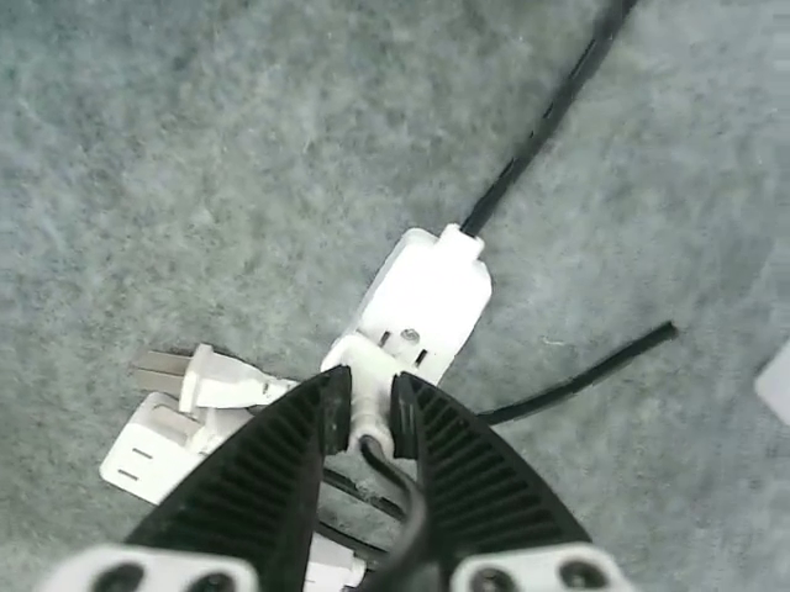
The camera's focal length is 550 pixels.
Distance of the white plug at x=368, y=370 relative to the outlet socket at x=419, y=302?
2.1 centimetres
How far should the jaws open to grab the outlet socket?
2.8 centimetres
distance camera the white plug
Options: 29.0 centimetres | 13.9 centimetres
13.9 centimetres
